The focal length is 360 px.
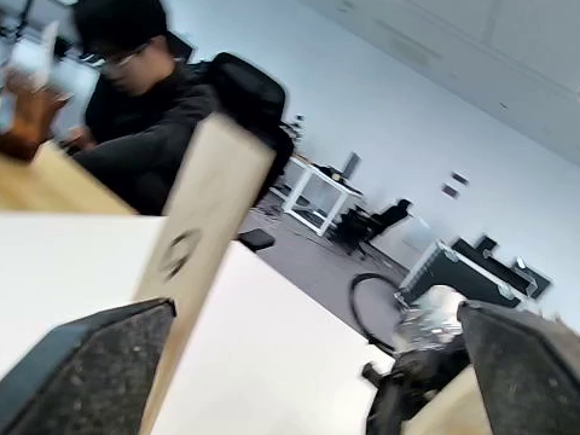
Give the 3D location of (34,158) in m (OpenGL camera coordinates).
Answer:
(-0.408, 0.089, -0.630)

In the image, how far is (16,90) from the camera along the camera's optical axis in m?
0.582

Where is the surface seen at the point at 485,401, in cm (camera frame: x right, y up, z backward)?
(4.5, -4.2, -7.7)

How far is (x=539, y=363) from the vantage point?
0.060 metres

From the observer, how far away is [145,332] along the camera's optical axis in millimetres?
80

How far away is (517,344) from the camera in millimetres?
66

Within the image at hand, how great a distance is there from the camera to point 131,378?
7.3 cm

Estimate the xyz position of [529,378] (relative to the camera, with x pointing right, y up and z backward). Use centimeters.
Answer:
(4.4, -2.9, -6.1)

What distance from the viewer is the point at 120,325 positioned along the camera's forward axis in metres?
0.071

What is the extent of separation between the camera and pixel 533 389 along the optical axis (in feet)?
0.196

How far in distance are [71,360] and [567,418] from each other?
0.079m

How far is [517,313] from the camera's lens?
7.4cm

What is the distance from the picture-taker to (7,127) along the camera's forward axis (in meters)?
0.592
